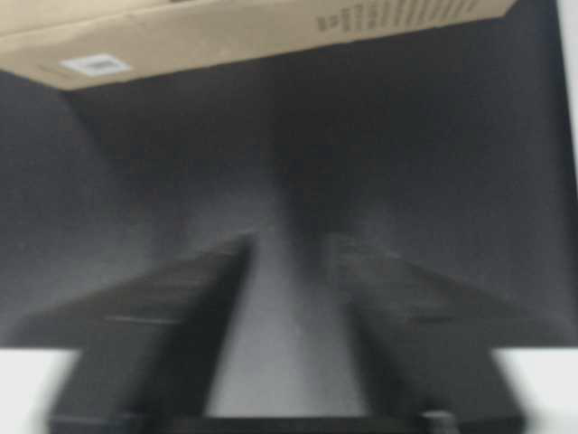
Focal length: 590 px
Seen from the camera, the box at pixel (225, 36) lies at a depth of 22 cm.
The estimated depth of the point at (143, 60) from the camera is 23 cm.
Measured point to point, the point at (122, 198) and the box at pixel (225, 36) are 8 cm apart.
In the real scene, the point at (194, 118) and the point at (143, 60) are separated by 3 cm, point to point.
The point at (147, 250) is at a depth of 26 cm.
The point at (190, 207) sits 25 cm from the camera.
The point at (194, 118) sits 25 cm from the camera.
